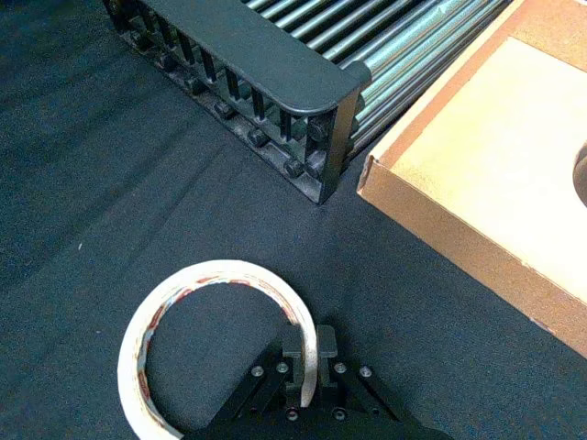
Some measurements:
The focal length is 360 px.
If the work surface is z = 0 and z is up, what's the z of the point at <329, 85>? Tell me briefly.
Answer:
It's 87 mm up.
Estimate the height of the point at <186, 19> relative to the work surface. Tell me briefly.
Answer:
It's 86 mm up.
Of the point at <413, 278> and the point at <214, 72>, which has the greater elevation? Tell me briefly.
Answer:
It's the point at <214, 72>.
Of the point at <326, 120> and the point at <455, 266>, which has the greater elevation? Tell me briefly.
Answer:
The point at <326, 120> is higher.
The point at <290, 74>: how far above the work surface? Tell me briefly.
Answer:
Its height is 87 mm.
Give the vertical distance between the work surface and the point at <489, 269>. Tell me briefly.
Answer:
It's 16 mm up.
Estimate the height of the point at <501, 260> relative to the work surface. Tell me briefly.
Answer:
Its height is 28 mm.
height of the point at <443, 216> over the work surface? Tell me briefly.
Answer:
It's 31 mm up.
